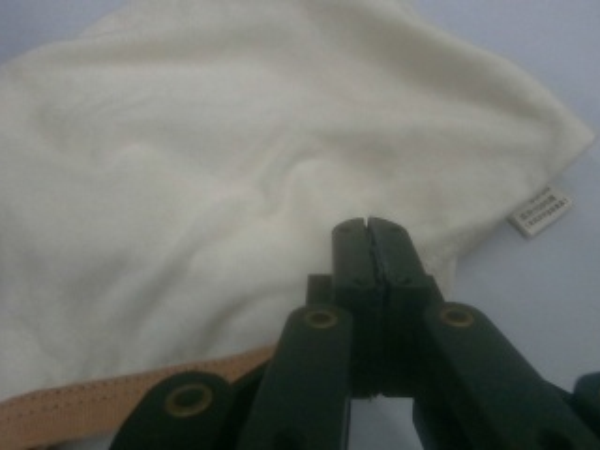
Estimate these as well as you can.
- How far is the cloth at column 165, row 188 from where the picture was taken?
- Relative to the camera, the cloth at column 165, row 188 sits at a depth of 10.0 cm.
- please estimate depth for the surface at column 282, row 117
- The depth of the surface at column 282, row 117 is 10.9 cm.
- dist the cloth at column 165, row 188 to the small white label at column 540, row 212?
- Measured point to point, the cloth at column 165, row 188 and the small white label at column 540, row 212 are 11.0 cm apart.
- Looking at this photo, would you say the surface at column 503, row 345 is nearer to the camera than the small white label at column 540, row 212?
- yes
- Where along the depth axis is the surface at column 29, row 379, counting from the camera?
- The surface at column 29, row 379 lies at roughly 8.8 cm from the camera.
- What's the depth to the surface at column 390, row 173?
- The surface at column 390, row 173 has a depth from the camera of 9.8 cm.
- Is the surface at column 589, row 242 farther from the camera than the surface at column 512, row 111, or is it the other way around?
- Of the surface at column 589, row 242 and the surface at column 512, row 111, the more remote from the camera is the surface at column 589, row 242.
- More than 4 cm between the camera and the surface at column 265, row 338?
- yes
